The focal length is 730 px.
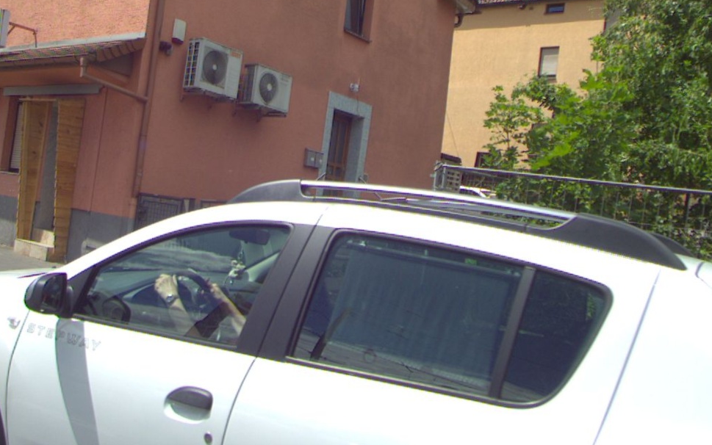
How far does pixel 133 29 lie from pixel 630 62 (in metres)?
6.68

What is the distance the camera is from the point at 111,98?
34.6 feet

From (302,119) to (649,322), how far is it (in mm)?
11484

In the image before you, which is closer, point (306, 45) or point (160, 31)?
point (160, 31)

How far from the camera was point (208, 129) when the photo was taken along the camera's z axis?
37.3 feet

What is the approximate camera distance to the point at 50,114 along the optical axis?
1161 cm

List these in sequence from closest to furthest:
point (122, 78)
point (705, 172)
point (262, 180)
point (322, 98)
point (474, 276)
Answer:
point (474, 276)
point (705, 172)
point (122, 78)
point (262, 180)
point (322, 98)

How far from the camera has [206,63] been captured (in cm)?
1057

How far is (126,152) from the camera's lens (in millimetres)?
10240

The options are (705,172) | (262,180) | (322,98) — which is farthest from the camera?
(322,98)

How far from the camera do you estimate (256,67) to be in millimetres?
11387

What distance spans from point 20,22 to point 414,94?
326 inches

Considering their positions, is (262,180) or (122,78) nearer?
(122,78)

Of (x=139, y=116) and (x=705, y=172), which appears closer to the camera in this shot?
(x=705, y=172)

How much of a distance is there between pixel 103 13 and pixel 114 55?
1602 millimetres

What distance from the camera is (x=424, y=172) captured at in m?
16.7

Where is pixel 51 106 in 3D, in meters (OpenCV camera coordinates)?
(-5.15, -1.90, 11.63)

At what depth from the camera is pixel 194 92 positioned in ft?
35.4

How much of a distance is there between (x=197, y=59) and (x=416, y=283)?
905 centimetres

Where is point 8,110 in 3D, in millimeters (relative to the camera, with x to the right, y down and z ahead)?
(-6345, -1973, 12459)

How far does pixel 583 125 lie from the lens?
7495 mm

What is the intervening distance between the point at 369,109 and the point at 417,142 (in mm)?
2082

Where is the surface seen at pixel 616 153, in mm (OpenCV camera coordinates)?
(2754, -722, 8270)
